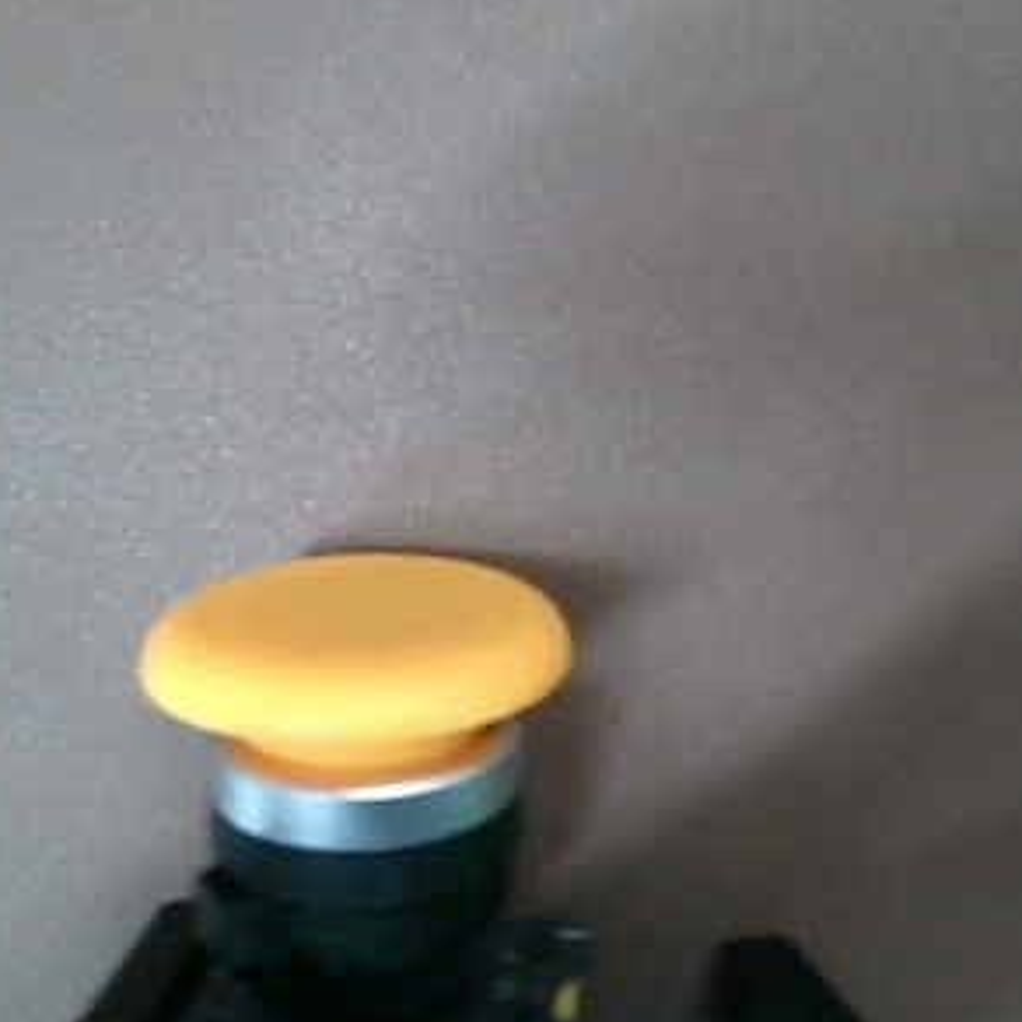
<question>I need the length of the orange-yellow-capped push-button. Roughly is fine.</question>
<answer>About 40 mm, I think.</answer>
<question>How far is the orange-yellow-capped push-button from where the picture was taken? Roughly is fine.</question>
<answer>Roughly 124 mm.</answer>
